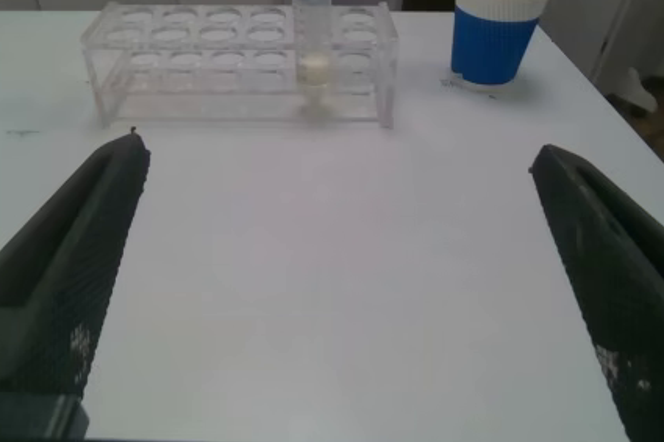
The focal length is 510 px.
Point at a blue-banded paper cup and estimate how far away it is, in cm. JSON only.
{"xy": [497, 14], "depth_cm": 40.6}
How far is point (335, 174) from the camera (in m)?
0.367
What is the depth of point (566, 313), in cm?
27.6
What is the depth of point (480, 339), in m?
0.264
